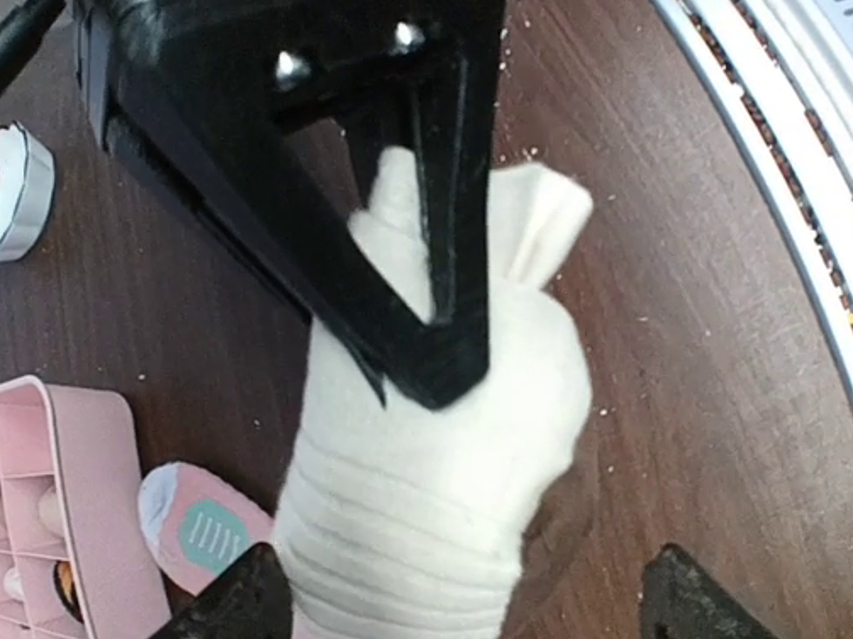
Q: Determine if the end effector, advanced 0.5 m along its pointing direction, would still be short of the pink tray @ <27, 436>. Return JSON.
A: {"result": false}
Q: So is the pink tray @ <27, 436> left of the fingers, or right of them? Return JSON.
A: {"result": "left"}
